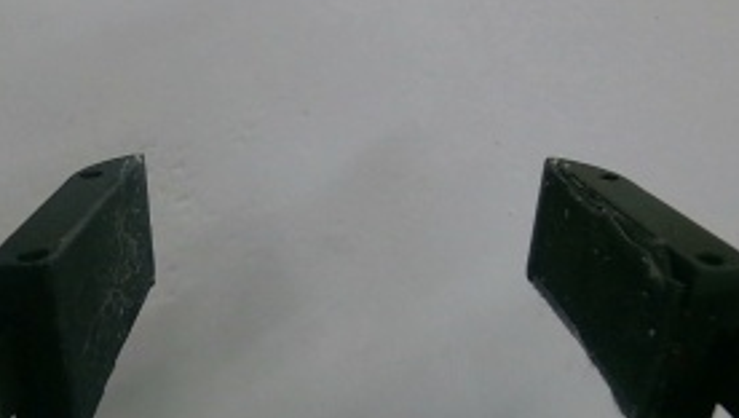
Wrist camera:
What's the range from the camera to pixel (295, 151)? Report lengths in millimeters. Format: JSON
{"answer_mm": 160}
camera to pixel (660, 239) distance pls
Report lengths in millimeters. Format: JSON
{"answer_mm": 82}
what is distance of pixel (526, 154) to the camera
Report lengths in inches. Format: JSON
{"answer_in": 6.9}
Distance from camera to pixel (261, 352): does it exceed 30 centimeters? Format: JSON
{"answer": false}
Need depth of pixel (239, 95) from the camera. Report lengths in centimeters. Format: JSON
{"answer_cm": 16.2}
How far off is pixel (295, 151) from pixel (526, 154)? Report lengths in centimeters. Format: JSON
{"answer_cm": 6.8}
